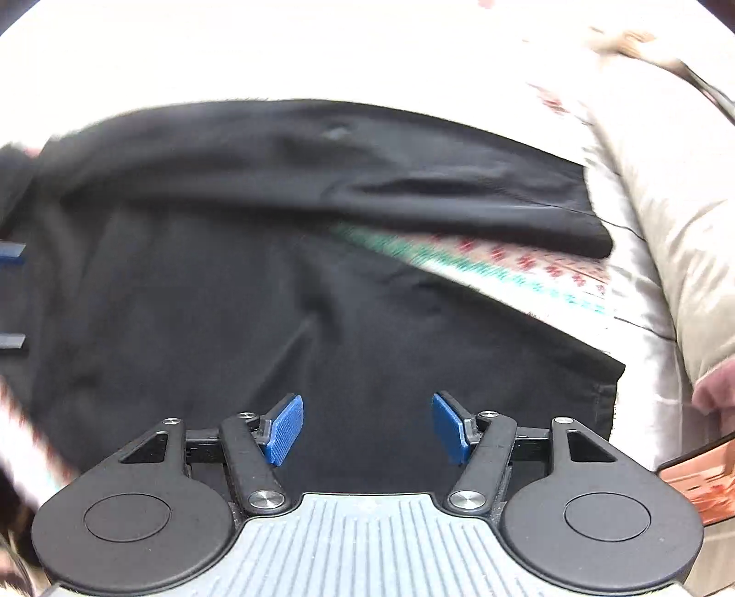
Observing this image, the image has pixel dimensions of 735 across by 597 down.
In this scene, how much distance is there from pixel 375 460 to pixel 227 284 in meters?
0.18

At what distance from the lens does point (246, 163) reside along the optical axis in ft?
1.05

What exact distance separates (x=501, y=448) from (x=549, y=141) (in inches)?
19.28

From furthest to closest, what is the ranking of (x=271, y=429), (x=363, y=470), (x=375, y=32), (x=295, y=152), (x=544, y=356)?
1. (x=375, y=32)
2. (x=295, y=152)
3. (x=544, y=356)
4. (x=363, y=470)
5. (x=271, y=429)

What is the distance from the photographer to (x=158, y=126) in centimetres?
37.6

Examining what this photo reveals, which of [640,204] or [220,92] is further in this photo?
[220,92]

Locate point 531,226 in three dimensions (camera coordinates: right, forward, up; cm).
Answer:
(15.5, 29.0, 8.7)

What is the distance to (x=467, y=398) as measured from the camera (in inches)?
8.83

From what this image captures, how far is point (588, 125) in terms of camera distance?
405 millimetres

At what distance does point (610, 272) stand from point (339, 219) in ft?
0.92

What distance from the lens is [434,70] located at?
0.49 metres

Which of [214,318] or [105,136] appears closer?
[214,318]

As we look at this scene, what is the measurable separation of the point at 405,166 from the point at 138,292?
11.44 inches

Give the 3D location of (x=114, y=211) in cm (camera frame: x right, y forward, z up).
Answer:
(-29.0, 29.7, 12.2)

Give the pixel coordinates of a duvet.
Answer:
(679,206)

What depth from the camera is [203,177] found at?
30.9 centimetres

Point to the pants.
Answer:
(229, 299)

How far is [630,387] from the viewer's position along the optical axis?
23.2cm

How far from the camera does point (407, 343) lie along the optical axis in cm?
24.2
